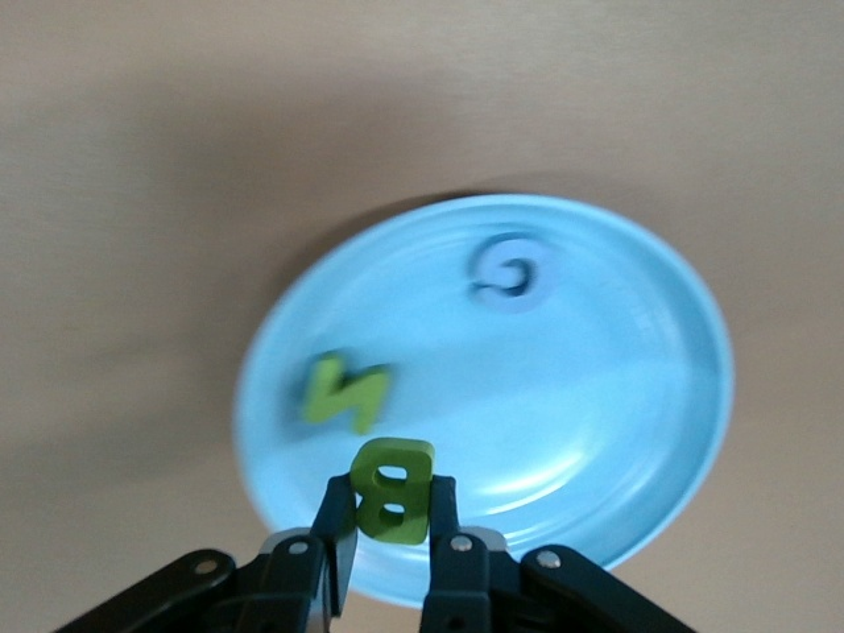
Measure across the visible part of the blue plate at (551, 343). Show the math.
Physical size ≈ 18.8 cm
Opposite edges: (252, 345), (730, 399)
Size in pixels = sqrt((730 - 252)^2 + (399 - 345)^2) = 481 px
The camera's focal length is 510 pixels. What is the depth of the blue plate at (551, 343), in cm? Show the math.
Depth = focal length * physical size / size in pixels = 510 * 18.8 / 481 = 19.9 cm
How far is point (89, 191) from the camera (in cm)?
18.0
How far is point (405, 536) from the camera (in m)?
0.15
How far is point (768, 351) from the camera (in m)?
0.23
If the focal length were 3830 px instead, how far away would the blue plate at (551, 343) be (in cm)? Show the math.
Depth = focal length * physical size / size in pixels = 3830 * 18.8 / 481 = 149.7 cm
